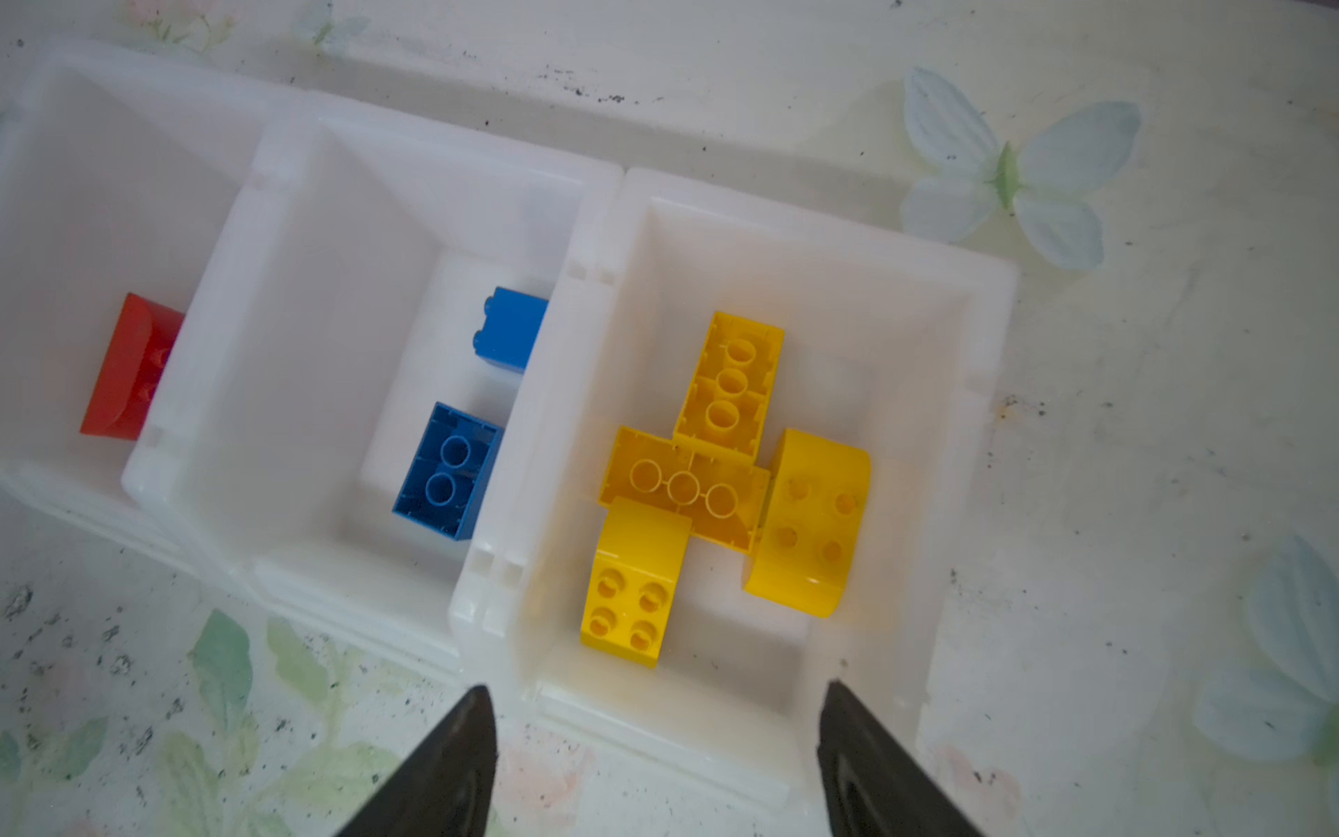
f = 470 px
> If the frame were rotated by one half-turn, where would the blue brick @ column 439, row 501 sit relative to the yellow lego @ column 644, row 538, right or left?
right
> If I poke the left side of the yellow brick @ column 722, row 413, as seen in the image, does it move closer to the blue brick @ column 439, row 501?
no
